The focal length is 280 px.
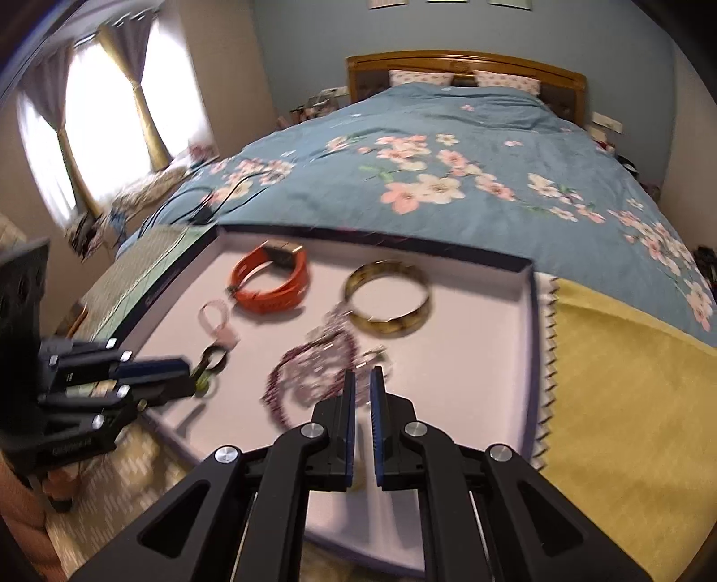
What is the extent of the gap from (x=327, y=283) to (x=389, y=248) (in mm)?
54

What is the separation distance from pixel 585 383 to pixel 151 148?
2.801 meters

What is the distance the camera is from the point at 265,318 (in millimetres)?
197

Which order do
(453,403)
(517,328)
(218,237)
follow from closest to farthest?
(453,403) < (517,328) < (218,237)

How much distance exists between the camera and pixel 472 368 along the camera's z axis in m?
0.149

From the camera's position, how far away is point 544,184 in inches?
20.24

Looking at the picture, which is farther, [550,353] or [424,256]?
[424,256]

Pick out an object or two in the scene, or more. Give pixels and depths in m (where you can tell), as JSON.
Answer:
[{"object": "beaded bracelet", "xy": [313, 371]}, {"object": "tray", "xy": [470, 366], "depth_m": 0.150}, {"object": "yellow cloth", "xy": [628, 381]}]

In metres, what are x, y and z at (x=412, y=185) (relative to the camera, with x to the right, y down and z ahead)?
(0.091, -0.213, 0.432)

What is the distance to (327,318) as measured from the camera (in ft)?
0.617

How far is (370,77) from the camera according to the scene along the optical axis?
1.565m

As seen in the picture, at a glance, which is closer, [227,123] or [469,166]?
[469,166]

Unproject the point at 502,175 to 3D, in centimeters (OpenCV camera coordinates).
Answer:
(34.2, -32.3, 53.8)

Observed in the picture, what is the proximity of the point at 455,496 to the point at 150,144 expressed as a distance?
2.758 meters

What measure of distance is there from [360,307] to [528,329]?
0.366ft

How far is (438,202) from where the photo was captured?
0.401 meters

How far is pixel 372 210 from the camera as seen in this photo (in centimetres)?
39.9

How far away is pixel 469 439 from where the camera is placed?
0.400ft
